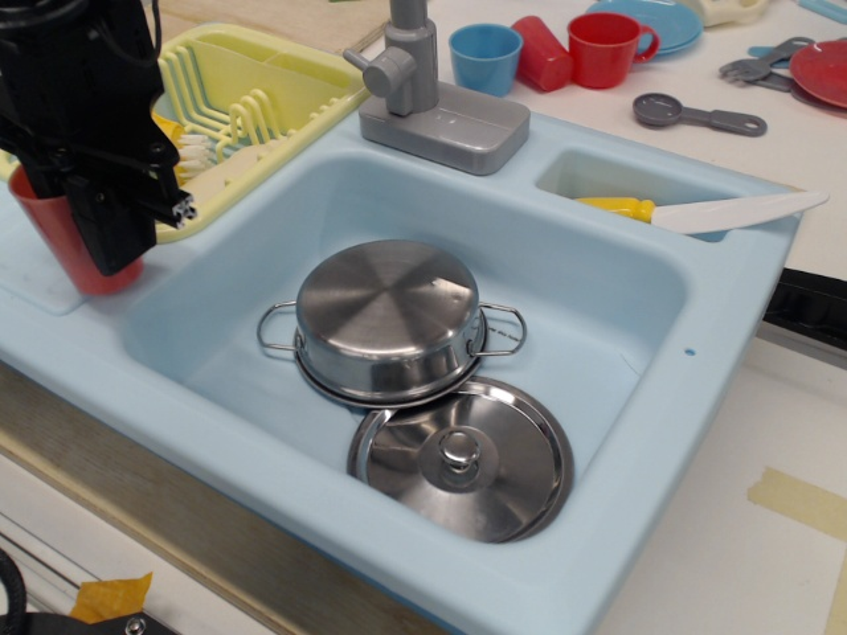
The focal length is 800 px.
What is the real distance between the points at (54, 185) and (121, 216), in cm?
3.3
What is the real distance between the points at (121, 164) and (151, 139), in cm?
2.0
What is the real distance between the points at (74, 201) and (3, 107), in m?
0.040
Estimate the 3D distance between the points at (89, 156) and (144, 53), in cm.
4.2
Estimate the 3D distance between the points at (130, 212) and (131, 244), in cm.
2.3
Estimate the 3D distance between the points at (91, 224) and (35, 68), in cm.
5.8
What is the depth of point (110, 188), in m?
0.286
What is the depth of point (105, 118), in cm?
28.2
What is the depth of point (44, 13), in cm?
24.2
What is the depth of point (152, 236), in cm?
32.2
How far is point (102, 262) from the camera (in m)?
0.309
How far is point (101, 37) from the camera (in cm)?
26.8
